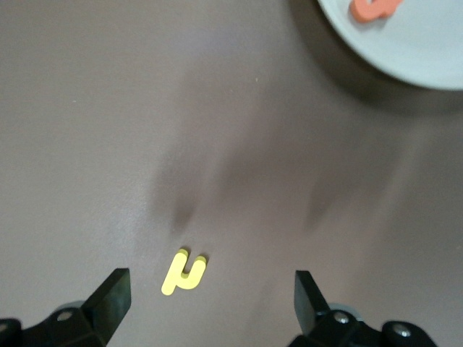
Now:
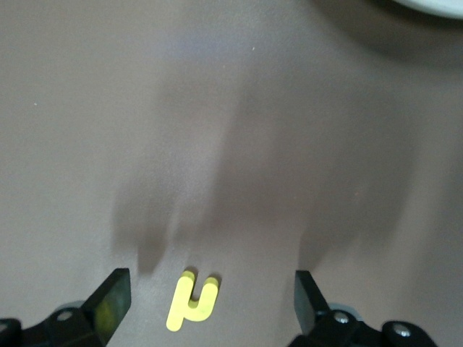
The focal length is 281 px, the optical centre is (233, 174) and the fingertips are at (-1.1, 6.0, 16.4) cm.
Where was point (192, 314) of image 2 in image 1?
[183, 283]
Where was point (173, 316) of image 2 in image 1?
[168, 283]
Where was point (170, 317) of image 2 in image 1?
[165, 284]
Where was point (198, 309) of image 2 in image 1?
[188, 280]
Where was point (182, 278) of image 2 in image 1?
[178, 254]
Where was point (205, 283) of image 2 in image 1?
[196, 260]
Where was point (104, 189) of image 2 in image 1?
[123, 176]
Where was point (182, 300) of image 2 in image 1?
[176, 271]
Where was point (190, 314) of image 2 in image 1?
[181, 283]
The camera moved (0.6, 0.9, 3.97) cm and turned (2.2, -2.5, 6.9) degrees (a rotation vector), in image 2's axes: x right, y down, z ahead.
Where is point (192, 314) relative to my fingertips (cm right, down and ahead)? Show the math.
Same point in image 1: (183, 283)
Lens distortion: small
Without the rotation = (183, 283) rotated by (-2.2, 2.5, -6.9) degrees = (209, 299)
Disparity in x = 209 - 192 = 17 px
Pixels from centre = 209 - 233 = -24 px
Depth = (focal length · move right - pixels from centre · move ahead) / disparity = (281 · 0.6 - (-24) · 3.97) / 17 = (168.6 - (-95.28)) / 17 = 263.88 / 17 = 15.5 cm
Right of the camera = (x - centre x) · depth / focal length = (192 - 233) · 15.5 / 281 = -2.3 cm
Down from the camera = (y - centre y) · depth / focal length = (314 - 174) · 15.5 / 281 = 7.7 cm
From the fingertips = (right, down, depth) - fingertips = (-2.3, 7.7, 15.5) - (-1.1, 6.0, 16.4) = (-1.2, 1.7, -0.9) cm
Would the fingertips close on that exact spot? maybe
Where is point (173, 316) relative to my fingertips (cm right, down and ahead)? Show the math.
Same point in image 1: (168, 283)
Lens distortion: small
Without the rotation = (168, 283) rotated by (-2.2, 2.5, -6.9) degrees = (194, 301)
Disparity in x = 194 - 173 = 21 px
Pixels from centre = 194 - 233 = -39 px
Depth = (focal length · move right - pixels from centre · move ahead) / disparity = (281 · 0.6 - (-39) · 3.97) / 21 = (168.6 - (-154.83)) / 21 = 323.43 / 21 = 15.4 cm
Right of the camera = (x - centre x) · depth / focal length = (173 - 233) · 15.4 / 281 = -3.3 cm
Down from the camera = (y - centre y) · depth / focal length = (316 - 174) · 15.4 / 281 = 7.8 cm
From the fingertips = (right, down, depth) - fingertips = (-3.3, 7.8, 15.4) - (-1.1, 6.0, 16.4) = (-2.2, 1.8, -1.0) cm
Would the fingertips close on that exact spot? maybe
